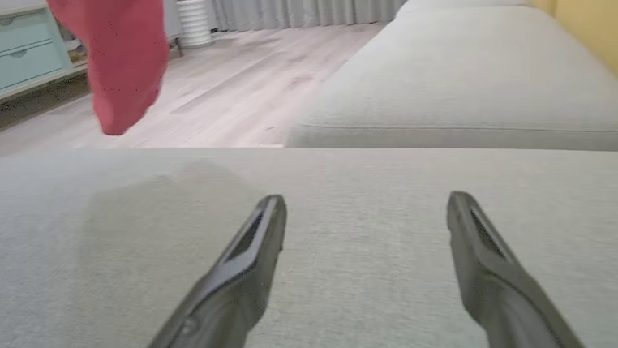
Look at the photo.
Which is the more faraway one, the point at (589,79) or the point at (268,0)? The point at (268,0) sits farther back.
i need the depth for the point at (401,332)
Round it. Maybe 20 centimetres.
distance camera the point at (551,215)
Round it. Depth: 26 centimetres.
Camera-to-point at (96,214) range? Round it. Approximately 37 centimetres.
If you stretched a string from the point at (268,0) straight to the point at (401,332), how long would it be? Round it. I'd say 399 centimetres.
